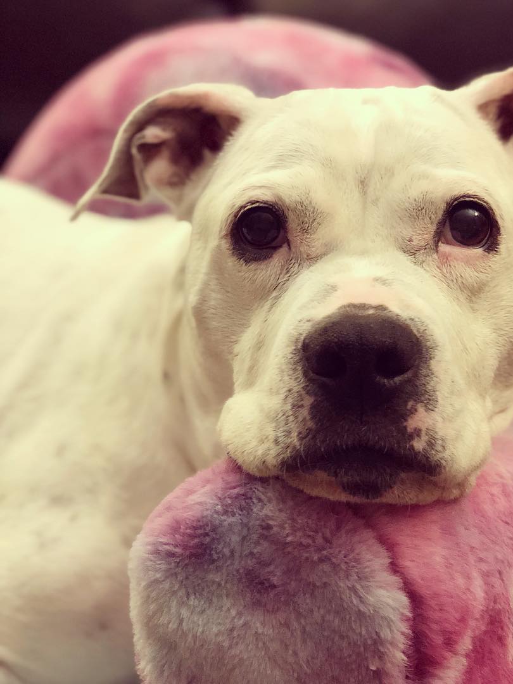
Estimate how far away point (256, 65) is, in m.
0.59
